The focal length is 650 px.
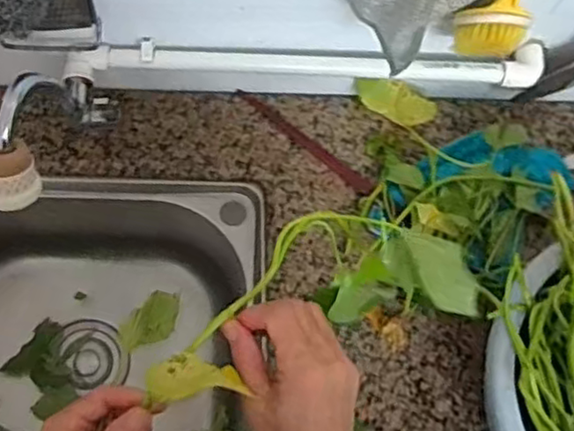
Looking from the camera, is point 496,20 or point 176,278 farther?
point 176,278

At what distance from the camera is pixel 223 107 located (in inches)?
30.21

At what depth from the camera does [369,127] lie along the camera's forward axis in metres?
0.780

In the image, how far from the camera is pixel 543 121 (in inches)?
32.05

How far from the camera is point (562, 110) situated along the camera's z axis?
821 mm

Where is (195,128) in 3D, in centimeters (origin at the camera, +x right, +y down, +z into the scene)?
(-10.9, -10.1, 74.7)

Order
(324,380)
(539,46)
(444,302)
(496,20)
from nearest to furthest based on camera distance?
(324,380), (444,302), (496,20), (539,46)

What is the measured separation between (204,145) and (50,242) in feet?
0.860

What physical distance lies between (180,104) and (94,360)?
35.0 centimetres

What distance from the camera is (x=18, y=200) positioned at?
51.0cm

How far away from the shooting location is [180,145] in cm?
73.6

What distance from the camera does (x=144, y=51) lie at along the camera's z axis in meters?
0.669

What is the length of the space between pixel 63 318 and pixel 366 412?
0.400m

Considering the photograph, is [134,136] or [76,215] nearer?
[134,136]

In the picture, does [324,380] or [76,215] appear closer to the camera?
[324,380]

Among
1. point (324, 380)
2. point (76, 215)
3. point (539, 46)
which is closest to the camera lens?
point (324, 380)

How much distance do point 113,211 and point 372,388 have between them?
389 mm

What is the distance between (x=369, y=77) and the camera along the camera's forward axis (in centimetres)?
75.0

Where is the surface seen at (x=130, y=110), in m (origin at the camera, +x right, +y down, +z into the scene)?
(-0.184, -0.122, 0.744)

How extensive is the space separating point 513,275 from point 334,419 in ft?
0.746

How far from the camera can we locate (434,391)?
26.72 inches

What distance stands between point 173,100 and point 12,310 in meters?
0.340

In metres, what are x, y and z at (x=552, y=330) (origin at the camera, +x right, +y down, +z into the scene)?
(0.217, 0.096, 0.589)
